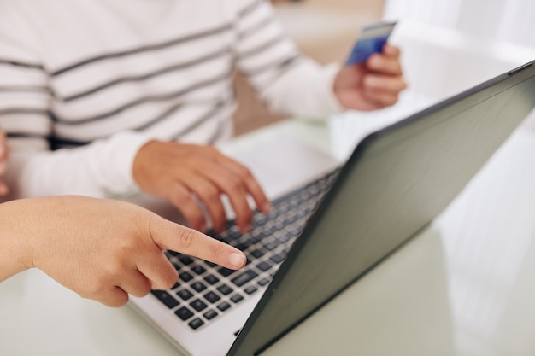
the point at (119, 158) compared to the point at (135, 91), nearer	The point at (119, 158)
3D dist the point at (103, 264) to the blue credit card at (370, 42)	17.6 inches
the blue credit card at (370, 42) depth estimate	34.2 inches
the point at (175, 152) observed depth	30.3 inches
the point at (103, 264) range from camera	22.1 inches
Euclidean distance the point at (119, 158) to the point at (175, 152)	2.5 inches
